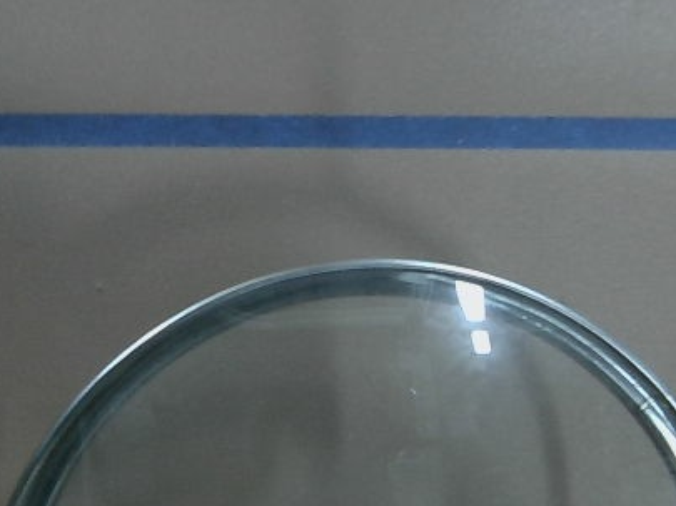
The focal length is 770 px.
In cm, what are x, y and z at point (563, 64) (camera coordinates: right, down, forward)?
(6.8, -5.7, 23.5)

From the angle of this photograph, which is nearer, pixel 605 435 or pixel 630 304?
pixel 605 435

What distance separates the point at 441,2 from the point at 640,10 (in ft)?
0.200

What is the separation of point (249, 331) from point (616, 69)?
13.5 centimetres

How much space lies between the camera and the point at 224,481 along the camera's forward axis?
21.7 centimetres

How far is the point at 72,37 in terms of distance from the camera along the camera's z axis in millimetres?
228

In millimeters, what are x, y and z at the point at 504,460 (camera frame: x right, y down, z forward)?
(47, 58, 218)

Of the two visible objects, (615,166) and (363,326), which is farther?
(615,166)

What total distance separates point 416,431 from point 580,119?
0.105 m

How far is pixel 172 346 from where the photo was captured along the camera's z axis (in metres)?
0.207

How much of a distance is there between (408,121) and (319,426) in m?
0.093

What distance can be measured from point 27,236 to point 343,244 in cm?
9.2

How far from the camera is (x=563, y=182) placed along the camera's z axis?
0.764 ft

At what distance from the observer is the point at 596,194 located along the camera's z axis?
23.3 cm

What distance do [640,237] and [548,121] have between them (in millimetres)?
45

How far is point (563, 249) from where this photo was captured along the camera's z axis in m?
0.232

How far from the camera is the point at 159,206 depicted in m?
0.227

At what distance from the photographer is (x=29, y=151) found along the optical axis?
8.89 inches

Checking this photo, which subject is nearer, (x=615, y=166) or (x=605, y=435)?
(x=605, y=435)

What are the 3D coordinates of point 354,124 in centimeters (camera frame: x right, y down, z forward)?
(0.5, -3.8, 23.1)

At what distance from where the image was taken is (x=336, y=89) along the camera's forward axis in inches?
9.09
